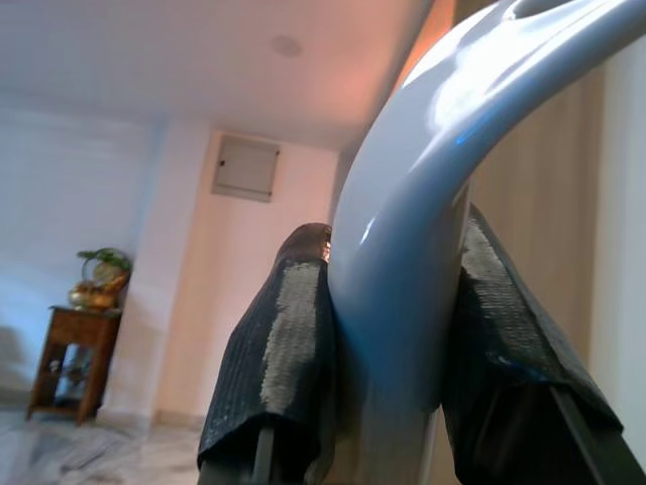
the surface at [368, 450] camera depth: 75 mm
the surface at [362, 385] range from camera: 68 mm
the surface at [354, 316] depth: 64 mm
range to the surface at [408, 470]: 77 mm
measured depth of the surface at [368, 279]: 61 mm
